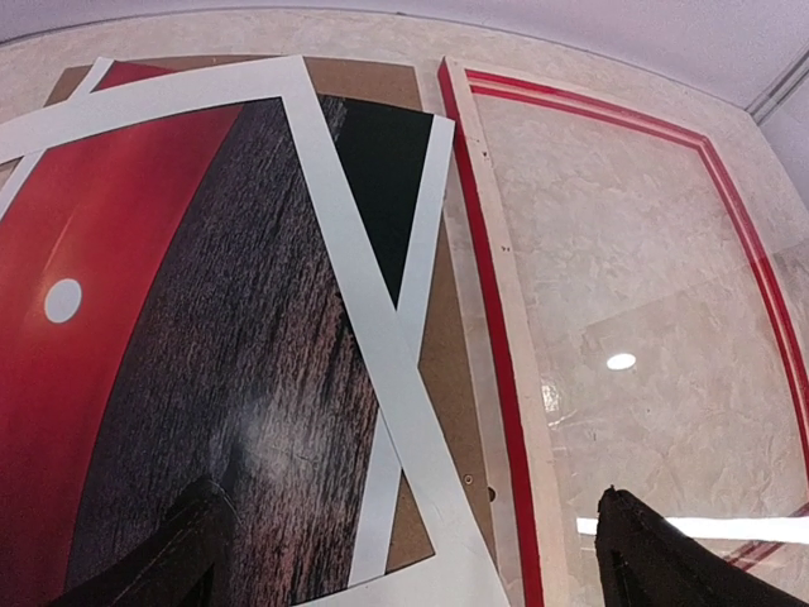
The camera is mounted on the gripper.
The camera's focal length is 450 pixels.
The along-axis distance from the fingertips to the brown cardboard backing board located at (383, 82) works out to 30.5 cm.
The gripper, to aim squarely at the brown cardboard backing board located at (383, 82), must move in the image up.
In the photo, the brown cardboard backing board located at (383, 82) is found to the left of the gripper.
